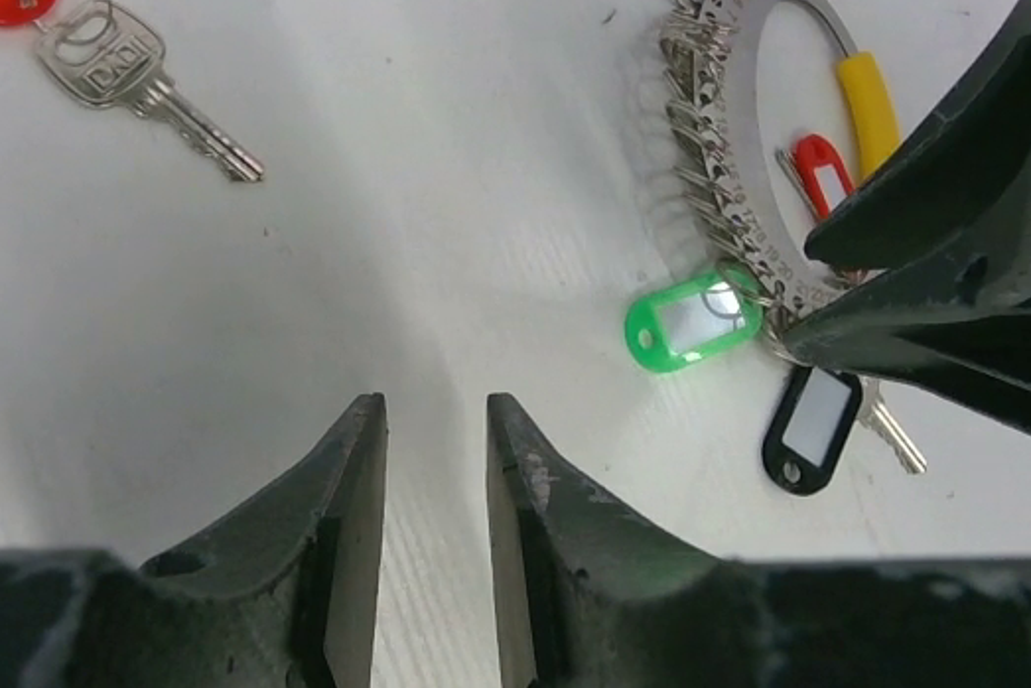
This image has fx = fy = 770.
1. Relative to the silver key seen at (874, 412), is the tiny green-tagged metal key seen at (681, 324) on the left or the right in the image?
Left
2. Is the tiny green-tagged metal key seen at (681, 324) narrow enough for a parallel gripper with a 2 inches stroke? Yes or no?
Yes
